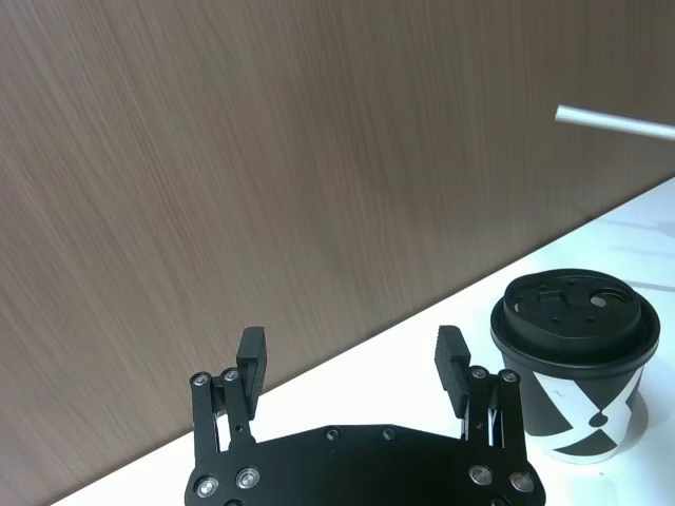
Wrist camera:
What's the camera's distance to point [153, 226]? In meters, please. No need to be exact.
0.32 metres
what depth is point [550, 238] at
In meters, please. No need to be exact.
0.52 metres
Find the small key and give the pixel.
not in frame
